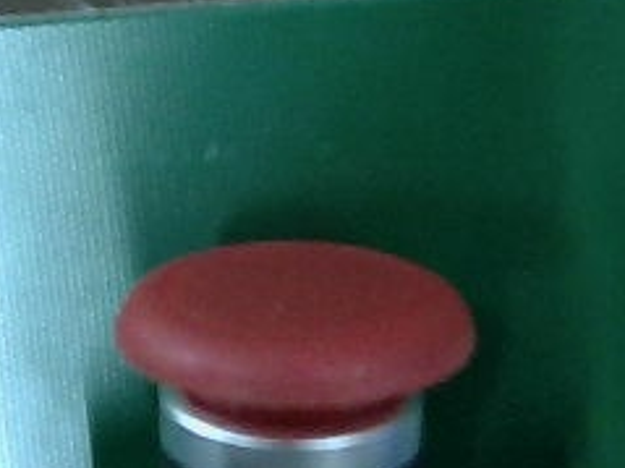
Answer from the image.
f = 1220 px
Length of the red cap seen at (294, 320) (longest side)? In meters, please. Maybe 0.041 meters.
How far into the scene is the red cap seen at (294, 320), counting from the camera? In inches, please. Somewhere near 5.3 inches.
